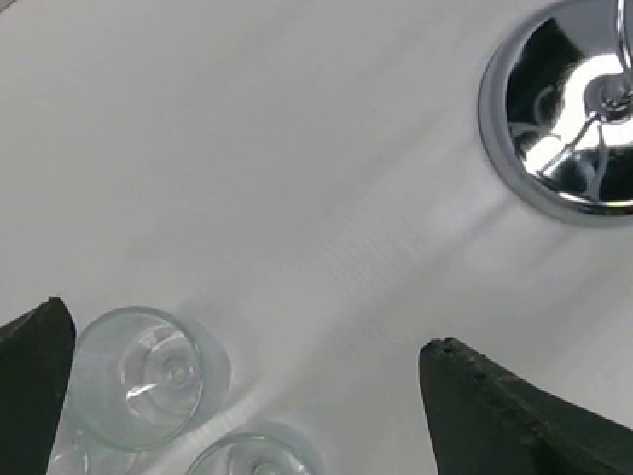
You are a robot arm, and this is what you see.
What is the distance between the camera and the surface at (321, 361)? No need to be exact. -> 42 centimetres
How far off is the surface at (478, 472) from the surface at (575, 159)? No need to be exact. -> 34 centimetres
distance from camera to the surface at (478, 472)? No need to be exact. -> 11 centimetres
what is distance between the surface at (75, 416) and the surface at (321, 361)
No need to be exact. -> 16 centimetres
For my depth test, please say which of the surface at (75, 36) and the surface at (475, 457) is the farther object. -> the surface at (75, 36)
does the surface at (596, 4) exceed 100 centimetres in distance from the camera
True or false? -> false
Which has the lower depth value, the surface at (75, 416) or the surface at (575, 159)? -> the surface at (75, 416)
